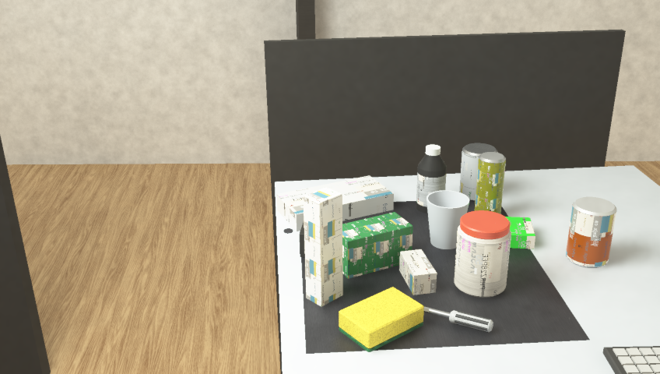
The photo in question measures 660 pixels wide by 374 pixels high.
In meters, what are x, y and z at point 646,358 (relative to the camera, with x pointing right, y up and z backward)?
(0.449, -0.243, -1.005)

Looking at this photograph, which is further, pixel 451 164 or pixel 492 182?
pixel 451 164

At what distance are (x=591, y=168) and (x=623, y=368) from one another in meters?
0.788

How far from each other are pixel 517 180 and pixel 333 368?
0.792 metres

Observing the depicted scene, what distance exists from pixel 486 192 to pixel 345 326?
0.481 metres

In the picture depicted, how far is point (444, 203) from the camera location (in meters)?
1.364

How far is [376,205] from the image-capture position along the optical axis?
4.819ft

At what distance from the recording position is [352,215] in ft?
4.765

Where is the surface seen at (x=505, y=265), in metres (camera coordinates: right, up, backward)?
(0.289, -0.129, -1.168)

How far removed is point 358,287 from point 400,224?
0.460 feet

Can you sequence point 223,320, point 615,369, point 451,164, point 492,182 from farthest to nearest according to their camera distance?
point 223,320
point 451,164
point 492,182
point 615,369

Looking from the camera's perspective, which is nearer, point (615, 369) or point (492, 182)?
point (615, 369)

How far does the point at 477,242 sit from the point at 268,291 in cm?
171.2

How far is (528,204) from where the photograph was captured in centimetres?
151.1

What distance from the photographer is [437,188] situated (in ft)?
4.768

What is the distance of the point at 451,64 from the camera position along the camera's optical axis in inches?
68.04

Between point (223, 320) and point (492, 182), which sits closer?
point (492, 182)

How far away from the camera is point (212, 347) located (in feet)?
7.978

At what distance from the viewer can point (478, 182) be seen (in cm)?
142.0

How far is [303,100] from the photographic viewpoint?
1.733 m

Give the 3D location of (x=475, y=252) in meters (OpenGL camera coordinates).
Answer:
(0.236, -0.106, -1.147)

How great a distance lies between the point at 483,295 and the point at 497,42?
77.3 cm

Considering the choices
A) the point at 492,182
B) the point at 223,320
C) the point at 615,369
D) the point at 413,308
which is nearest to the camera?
the point at 615,369
